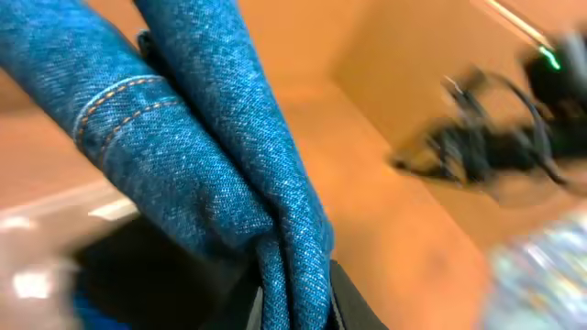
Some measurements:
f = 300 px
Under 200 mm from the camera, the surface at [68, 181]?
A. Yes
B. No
B. No
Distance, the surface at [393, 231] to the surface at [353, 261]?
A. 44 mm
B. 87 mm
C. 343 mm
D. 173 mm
D. 173 mm
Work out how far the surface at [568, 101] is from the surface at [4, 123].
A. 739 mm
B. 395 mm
A. 739 mm
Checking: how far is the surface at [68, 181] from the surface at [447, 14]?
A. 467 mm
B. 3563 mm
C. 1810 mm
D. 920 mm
D. 920 mm
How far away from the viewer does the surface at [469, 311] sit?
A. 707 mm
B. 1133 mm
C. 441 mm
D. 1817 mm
A. 707 mm
